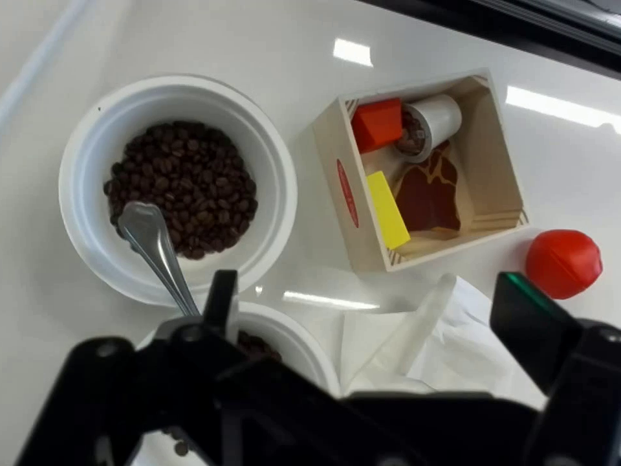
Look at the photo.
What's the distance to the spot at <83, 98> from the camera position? 35 cm
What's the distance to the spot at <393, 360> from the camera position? 38 cm
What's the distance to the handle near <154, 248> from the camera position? 27 cm
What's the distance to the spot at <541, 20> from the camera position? 51 cm
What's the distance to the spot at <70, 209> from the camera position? 29 cm
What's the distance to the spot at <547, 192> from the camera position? 47 cm
